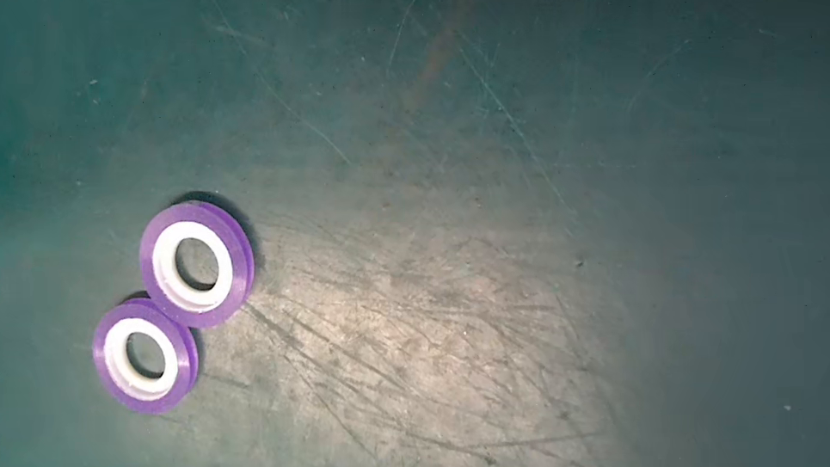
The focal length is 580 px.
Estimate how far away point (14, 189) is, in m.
0.286
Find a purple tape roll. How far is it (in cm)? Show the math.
Pixel: (195, 307)
Edges: (160, 214), (234, 313)
Size in pixels = √((234 − 160)² + (313 − 214)²) = 124 px
Real size ≈ 5.3 cm
Depth = focal length × real size ÷ size in pixels = 580 × 5.3 ÷ 124 = 24.8 cm
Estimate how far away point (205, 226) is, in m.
0.256
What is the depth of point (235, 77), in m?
0.245
